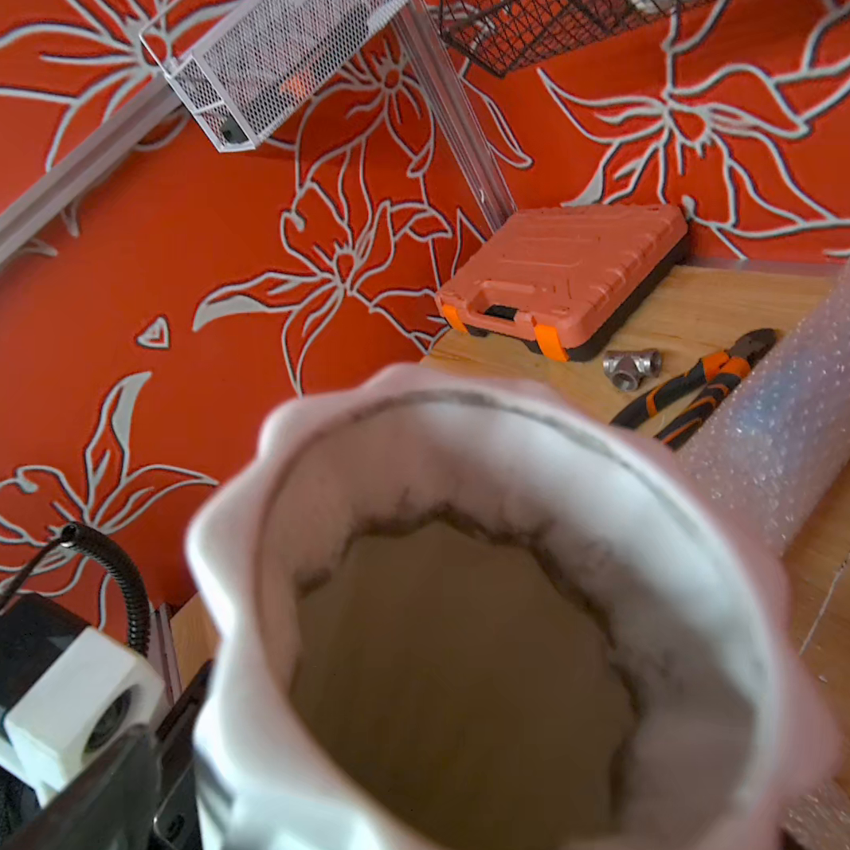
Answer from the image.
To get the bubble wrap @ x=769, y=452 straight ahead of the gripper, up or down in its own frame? down
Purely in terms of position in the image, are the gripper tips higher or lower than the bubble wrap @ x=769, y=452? lower
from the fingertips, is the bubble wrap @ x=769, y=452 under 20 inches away yes
